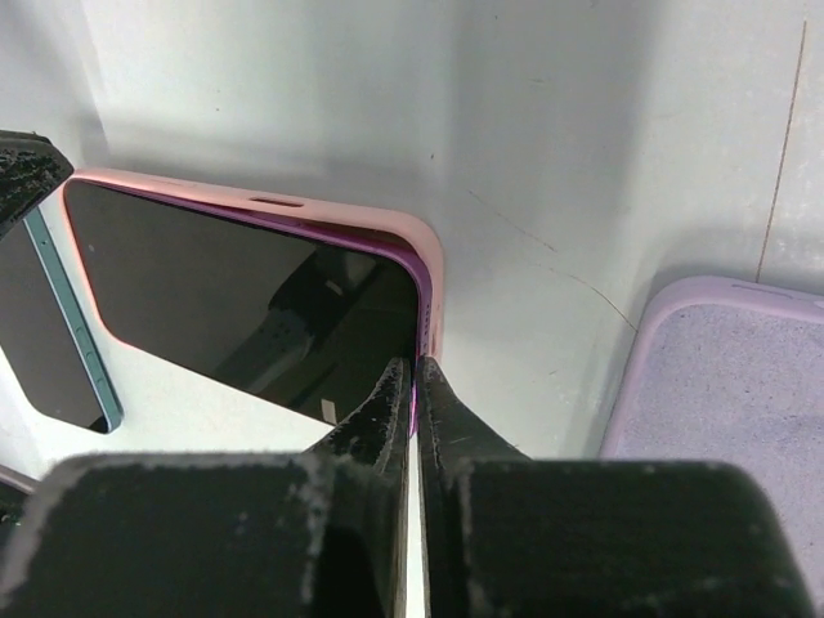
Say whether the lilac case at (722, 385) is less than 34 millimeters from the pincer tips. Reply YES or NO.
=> NO
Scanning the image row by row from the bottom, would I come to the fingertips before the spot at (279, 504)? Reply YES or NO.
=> NO
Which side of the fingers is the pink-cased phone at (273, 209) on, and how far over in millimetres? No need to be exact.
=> left: 43 millimeters
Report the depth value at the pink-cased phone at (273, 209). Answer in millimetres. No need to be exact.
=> 153 millimeters
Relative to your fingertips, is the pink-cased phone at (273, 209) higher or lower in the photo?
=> higher
